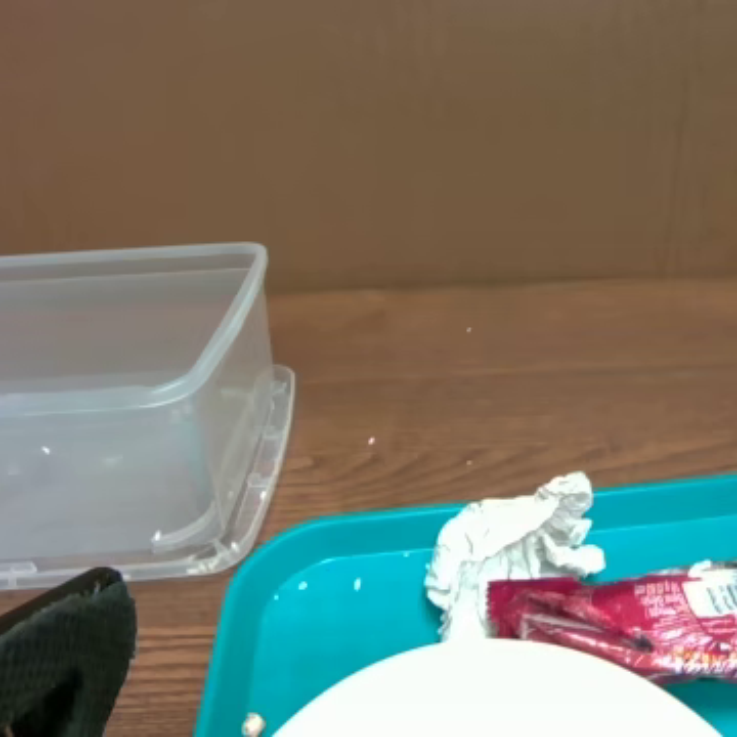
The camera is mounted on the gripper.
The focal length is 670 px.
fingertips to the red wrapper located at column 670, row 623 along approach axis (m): 0.129
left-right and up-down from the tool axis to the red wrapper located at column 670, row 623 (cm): right by 9.1; down by 14.2
